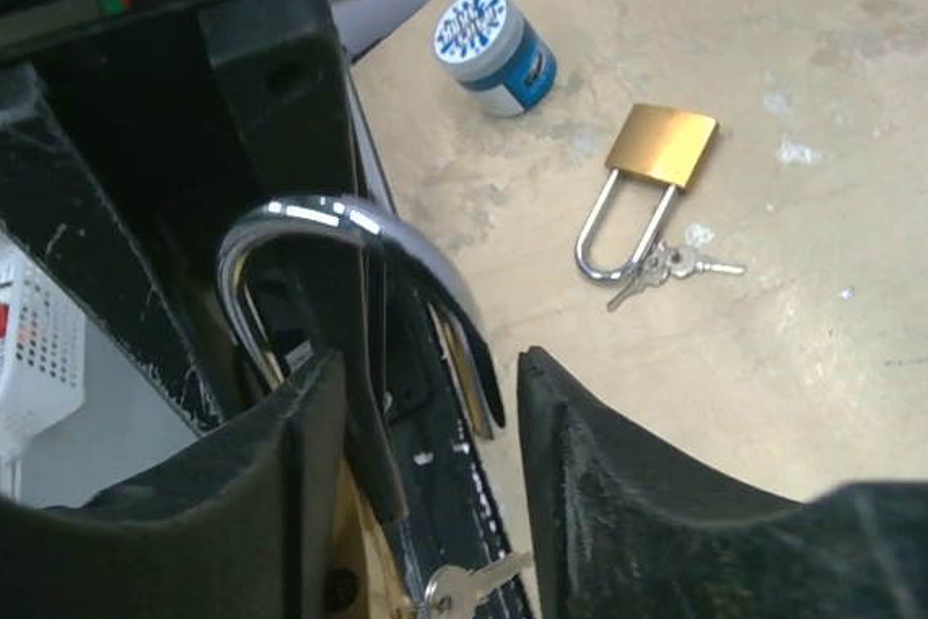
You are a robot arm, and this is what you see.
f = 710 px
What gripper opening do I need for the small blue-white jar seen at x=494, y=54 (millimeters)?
60 millimeters
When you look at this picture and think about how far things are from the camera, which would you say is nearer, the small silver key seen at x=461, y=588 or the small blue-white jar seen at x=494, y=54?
The small silver key
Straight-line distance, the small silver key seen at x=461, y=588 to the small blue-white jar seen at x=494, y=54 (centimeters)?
37 centimeters
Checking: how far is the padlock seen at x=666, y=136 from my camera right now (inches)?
17 inches
